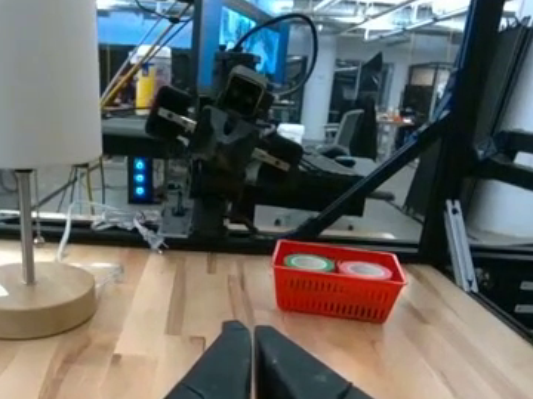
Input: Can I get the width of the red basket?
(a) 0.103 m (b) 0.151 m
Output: (b)
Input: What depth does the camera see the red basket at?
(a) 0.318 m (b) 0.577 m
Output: (b)
